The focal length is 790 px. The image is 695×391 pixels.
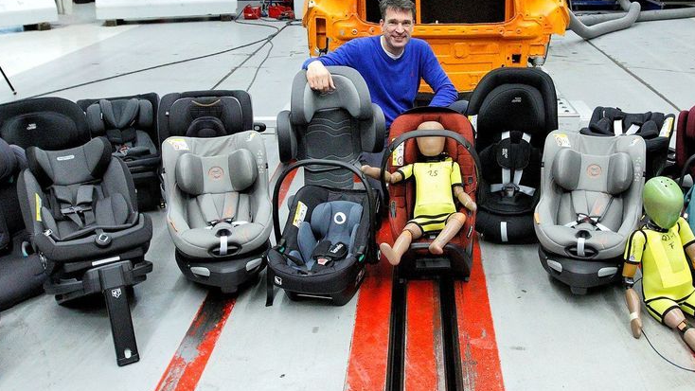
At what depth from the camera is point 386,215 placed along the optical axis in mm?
5567

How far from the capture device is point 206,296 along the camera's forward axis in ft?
14.9

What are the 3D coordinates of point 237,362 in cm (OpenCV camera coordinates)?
(-54, 82, 382)

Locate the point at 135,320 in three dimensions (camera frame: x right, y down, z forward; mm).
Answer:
(-1165, 688, 4275)

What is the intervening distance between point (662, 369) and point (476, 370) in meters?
0.85

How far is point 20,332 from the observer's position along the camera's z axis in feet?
13.6

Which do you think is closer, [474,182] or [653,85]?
[474,182]

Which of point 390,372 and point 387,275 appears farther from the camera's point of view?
point 387,275

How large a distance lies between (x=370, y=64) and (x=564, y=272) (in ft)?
6.97

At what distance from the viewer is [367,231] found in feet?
14.9

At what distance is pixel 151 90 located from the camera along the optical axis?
8939 millimetres

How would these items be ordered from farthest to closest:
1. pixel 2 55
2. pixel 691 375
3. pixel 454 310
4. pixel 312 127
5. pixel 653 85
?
pixel 2 55
pixel 653 85
pixel 312 127
pixel 454 310
pixel 691 375

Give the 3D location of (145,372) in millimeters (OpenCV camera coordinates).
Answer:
(-979, 857, 3759)

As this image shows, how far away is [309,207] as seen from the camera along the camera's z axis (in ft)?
15.3

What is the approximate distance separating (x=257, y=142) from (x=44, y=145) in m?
1.36

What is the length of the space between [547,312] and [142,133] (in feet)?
10.7

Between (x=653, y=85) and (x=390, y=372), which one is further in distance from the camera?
(x=653, y=85)

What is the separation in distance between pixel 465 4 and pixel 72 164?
4.47 meters

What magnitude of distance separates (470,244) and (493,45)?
347 cm

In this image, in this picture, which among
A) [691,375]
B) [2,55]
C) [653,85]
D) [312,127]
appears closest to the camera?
[691,375]

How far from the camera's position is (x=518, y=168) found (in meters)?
5.21

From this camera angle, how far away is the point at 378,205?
5034 mm

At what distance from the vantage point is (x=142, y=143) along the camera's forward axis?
5.83 meters
